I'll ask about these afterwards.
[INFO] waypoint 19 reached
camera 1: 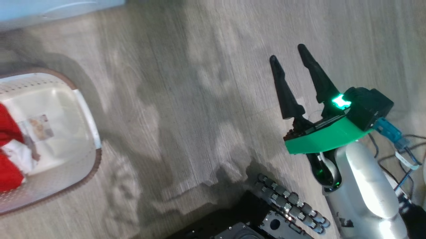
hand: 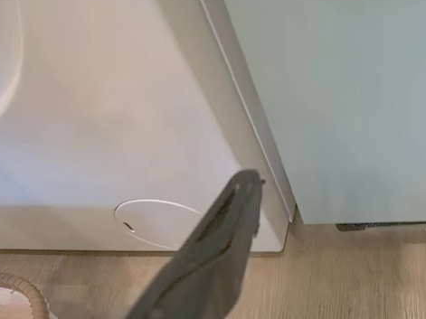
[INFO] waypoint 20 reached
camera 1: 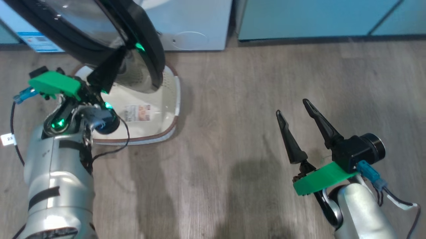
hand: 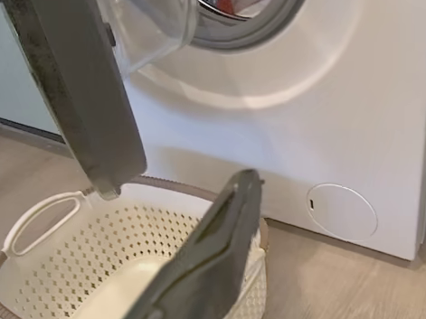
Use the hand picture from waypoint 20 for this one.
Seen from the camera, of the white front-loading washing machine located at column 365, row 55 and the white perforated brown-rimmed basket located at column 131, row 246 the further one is the white perforated brown-rimmed basket.
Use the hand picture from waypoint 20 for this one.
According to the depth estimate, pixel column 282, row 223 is 29.7 inches from the camera.
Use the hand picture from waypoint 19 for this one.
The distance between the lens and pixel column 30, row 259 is 26.3 inches.
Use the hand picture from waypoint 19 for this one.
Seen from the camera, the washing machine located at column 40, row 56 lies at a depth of 13.4 inches.
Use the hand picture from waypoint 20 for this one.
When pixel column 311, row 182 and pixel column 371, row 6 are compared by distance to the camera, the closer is pixel column 371, row 6.
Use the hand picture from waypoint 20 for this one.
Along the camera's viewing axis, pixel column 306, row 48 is 19.9 inches out.
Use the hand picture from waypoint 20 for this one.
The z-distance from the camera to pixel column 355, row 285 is 24.7 inches.
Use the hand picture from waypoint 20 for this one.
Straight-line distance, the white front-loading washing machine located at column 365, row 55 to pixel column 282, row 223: 15.1 inches.
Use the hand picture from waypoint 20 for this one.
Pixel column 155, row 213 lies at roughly 27.5 inches from the camera.
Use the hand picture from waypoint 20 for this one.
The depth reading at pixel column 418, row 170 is 19.6 inches.
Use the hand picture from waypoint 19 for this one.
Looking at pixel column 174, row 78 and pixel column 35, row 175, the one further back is pixel column 35, row 175.
